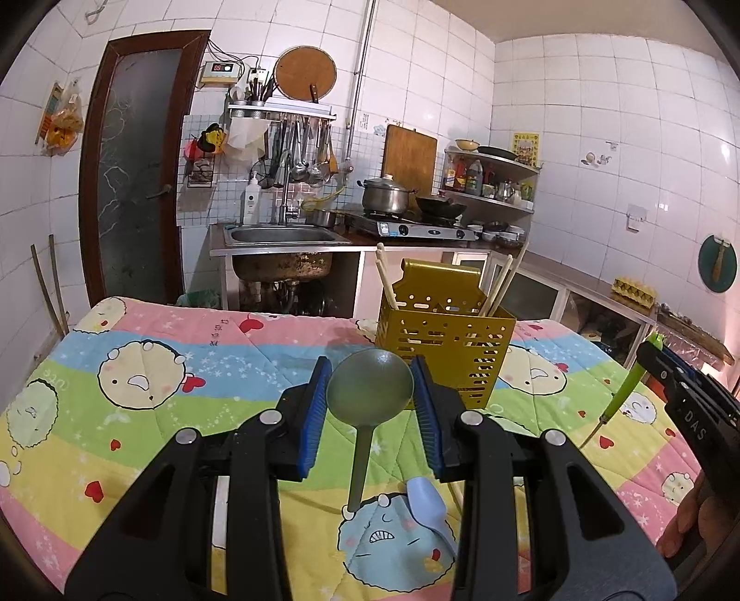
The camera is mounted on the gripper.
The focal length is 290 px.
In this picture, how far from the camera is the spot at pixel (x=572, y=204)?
Close to 159.5 cm.
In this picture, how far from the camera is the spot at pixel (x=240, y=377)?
Close to 32.4 cm.
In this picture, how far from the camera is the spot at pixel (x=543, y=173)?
Close to 174.6 cm.
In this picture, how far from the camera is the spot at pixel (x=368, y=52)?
Close to 133.6 cm.
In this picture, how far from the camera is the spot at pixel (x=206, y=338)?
Close to 38.5 cm.
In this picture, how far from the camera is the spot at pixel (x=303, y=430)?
Close to 7.1 cm.
